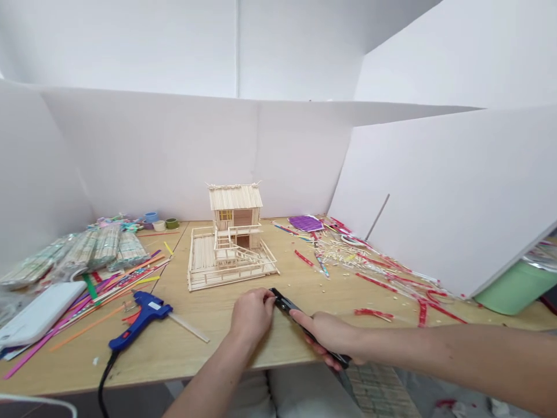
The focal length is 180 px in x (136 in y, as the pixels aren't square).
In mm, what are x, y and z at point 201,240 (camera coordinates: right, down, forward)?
(-278, 149, 617)

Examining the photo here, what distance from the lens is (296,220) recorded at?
0.860 metres

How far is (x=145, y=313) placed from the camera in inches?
12.97

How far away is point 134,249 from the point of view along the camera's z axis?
52.0 centimetres

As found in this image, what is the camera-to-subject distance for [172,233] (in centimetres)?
66.4

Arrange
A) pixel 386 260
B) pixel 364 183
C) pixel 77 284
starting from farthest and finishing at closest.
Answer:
1. pixel 364 183
2. pixel 386 260
3. pixel 77 284

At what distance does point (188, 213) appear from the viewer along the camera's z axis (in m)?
0.766

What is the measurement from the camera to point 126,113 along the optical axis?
0.570m

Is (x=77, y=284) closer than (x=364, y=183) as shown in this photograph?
Yes

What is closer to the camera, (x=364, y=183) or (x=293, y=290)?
(x=293, y=290)

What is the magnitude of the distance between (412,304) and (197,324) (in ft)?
1.568

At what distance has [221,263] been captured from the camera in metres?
0.472

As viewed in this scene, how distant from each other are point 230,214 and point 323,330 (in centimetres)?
39.4

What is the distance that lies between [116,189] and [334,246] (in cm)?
88.6

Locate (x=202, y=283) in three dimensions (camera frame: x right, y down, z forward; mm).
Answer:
(-192, 249, 437)

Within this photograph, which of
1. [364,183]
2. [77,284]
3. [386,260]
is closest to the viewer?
[77,284]

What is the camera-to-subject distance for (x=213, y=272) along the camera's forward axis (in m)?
0.448

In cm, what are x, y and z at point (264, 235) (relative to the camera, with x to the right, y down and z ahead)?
(-6.0, 13.9, 71.8)

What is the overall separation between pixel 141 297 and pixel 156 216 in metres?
0.432

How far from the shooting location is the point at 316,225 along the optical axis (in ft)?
2.710

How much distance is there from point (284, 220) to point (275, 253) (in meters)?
0.293

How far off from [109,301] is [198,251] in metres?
0.249
